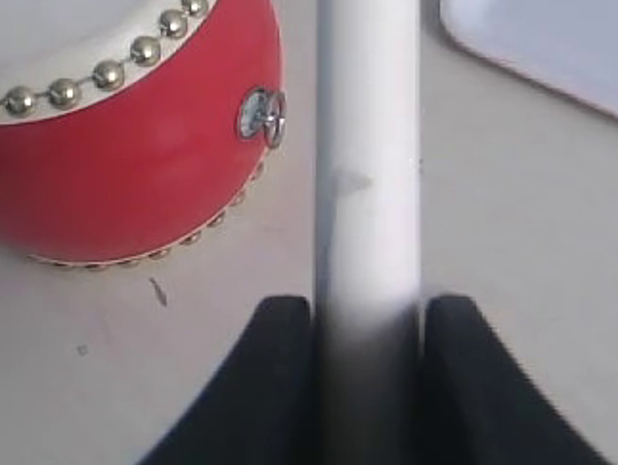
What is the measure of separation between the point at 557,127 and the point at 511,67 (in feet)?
0.110

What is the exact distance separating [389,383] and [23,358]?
0.276 m

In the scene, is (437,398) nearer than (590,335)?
Yes

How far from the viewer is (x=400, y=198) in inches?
4.24

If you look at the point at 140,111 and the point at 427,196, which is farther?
the point at 427,196

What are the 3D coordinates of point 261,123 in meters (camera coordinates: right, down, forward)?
(-0.017, -0.038, 0.331)

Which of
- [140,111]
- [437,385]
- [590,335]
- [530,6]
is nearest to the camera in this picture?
[437,385]

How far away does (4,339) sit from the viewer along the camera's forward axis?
36.3cm

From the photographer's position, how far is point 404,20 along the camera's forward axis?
109 mm

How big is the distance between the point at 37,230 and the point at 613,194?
20.6cm

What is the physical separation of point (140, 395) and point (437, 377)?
0.256 meters

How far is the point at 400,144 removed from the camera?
10.8cm

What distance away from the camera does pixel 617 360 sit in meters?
0.316

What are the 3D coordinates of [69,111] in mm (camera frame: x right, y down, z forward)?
(-71, -36, 284)

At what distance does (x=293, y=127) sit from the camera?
393 millimetres

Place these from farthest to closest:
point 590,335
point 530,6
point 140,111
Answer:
1. point 530,6
2. point 590,335
3. point 140,111

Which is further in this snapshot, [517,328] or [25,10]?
[517,328]

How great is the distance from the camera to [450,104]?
0.385 meters

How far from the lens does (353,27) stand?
0.108 m

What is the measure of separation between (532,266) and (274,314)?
0.797 ft

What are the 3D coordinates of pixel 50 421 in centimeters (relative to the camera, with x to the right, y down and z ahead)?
(-8.8, 6.4, 34.2)

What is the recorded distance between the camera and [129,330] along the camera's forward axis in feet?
1.167
